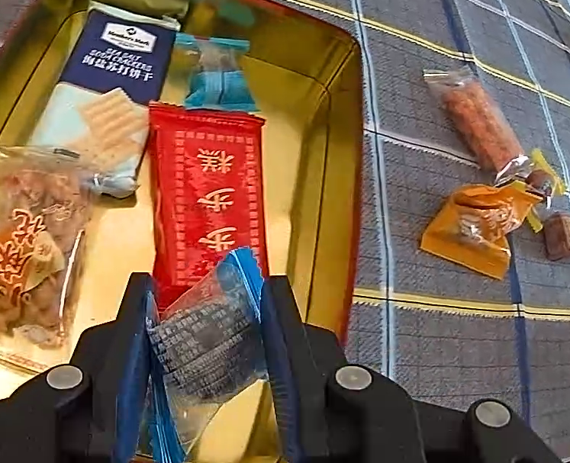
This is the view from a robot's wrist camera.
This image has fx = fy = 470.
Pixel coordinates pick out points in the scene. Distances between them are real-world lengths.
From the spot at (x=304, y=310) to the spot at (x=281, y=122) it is 11.2 cm.
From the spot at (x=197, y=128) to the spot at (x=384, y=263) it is 12.7 cm.
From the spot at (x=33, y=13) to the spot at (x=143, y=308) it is 17.8 cm.
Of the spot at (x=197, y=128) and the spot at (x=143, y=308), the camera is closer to the spot at (x=143, y=308).
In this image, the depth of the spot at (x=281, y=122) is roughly 27.4 cm.
